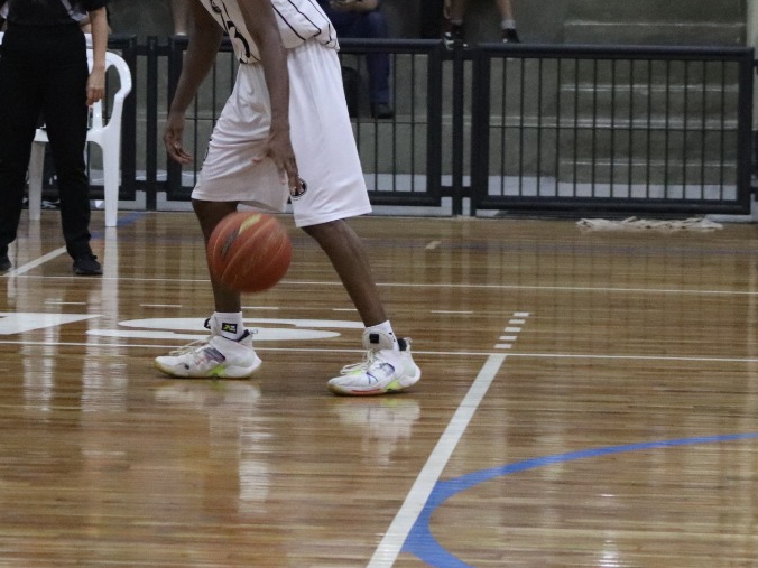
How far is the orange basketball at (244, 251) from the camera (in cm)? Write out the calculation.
Endpoints: (206, 251), (292, 251)
Physical size ≈ 28.9 cm
Size in pixels = 292 − 206 = 86 px
Focal length ≈ 2060 px
Distance = focal length × physical size ÷ size in pixels = 2060 × 28.9 ÷ 86 = 692.3 cm
